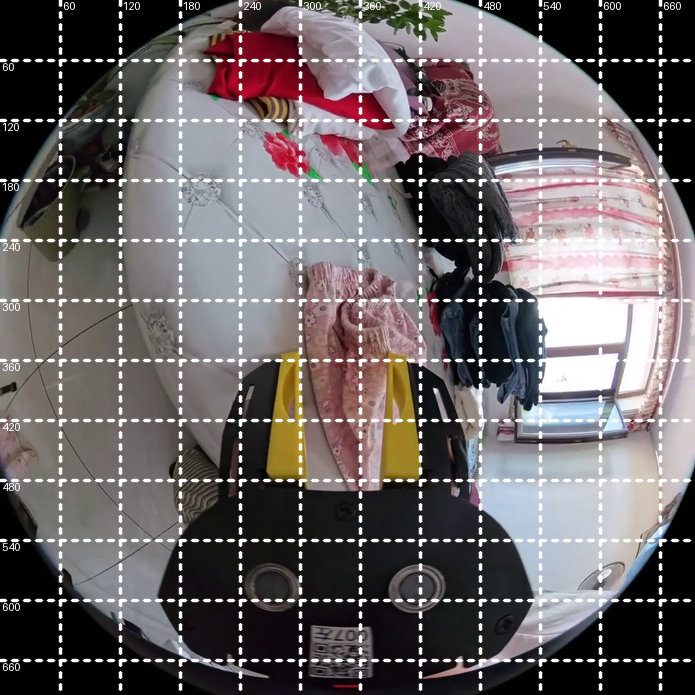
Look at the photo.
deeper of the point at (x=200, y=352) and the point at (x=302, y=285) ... the point at (x=302, y=285)
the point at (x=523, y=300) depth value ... 54.3 centimetres
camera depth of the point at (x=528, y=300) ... 53.5 centimetres
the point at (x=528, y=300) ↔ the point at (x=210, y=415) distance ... 86.9 centimetres
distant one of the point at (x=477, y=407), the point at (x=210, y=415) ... the point at (x=477, y=407)
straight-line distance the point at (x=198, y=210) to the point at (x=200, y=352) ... 12.6 centimetres
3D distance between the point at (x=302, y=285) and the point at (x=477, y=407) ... 89.5 centimetres
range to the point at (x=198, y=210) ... 12.2 centimetres
